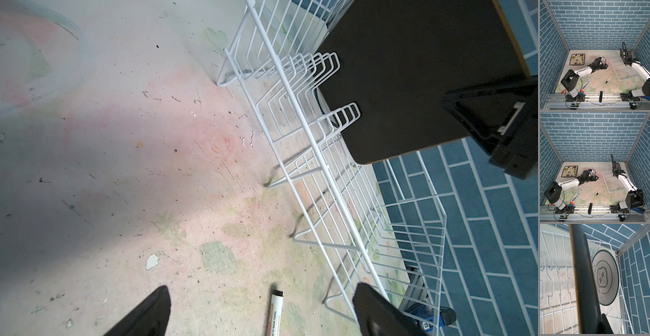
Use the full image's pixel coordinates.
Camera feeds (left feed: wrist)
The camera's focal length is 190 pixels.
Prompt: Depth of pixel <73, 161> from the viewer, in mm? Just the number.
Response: 156

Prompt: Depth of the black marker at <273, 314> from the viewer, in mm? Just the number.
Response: 224

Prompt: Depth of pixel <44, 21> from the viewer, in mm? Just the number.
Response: 165

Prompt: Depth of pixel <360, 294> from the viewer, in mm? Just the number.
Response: 88

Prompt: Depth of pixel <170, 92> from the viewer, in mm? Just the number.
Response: 217

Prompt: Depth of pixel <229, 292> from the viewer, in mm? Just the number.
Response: 209

